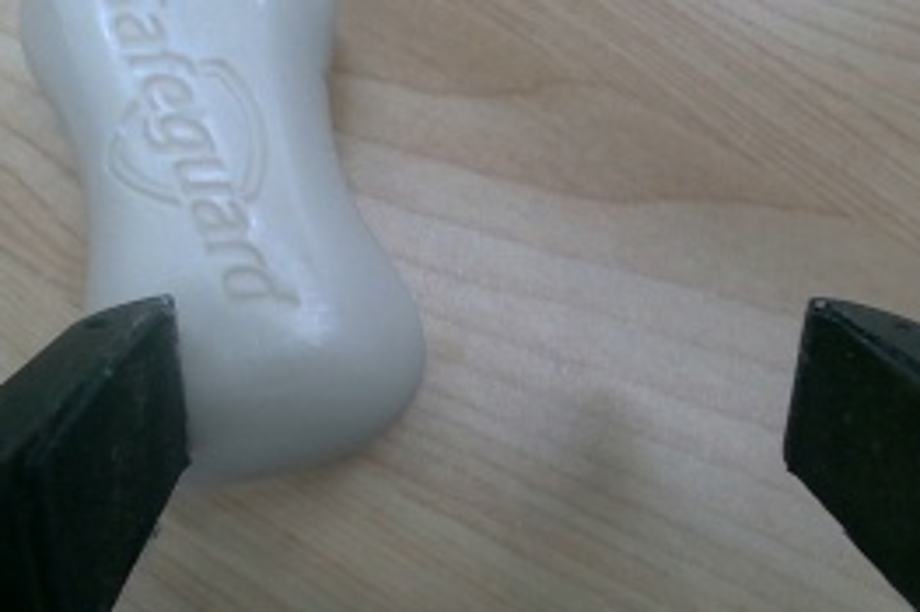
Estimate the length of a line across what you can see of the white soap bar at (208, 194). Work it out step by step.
Actual size: about 3.6 cm
Edges: (92, 225), (336, 161)
Size in pixels = sqrt((336 - 92)^2 + (225 - 161)^2) = 252 px
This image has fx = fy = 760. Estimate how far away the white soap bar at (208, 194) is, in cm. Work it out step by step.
Distance = focal length * actual size / size in pixels = 760 * 3.6 / 252 = 10.9 cm
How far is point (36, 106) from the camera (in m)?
0.139
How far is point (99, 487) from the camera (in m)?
0.072
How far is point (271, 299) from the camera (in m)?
0.102
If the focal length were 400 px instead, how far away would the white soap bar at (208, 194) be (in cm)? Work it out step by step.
Distance = focal length * actual size / size in pixels = 400 * 3.6 / 252 = 5.7 cm
